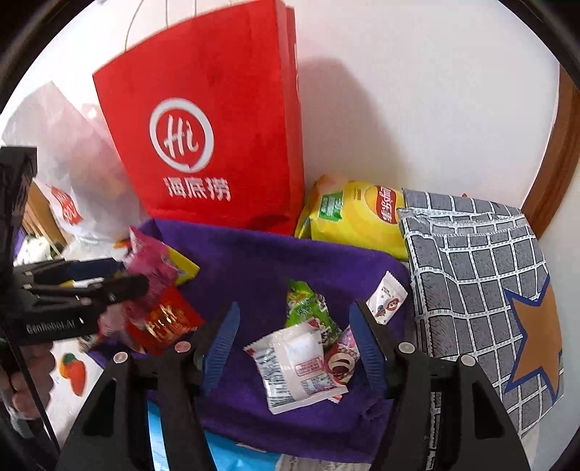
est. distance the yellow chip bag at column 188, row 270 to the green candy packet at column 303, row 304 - 155 millimetres
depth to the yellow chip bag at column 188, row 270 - 247 millimetres
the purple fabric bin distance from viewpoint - 257 millimetres
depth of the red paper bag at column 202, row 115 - 163 millimetres
